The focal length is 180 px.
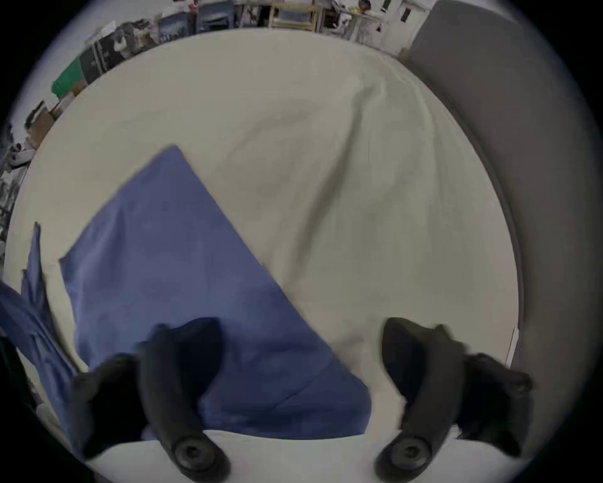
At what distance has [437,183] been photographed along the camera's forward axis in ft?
0.443
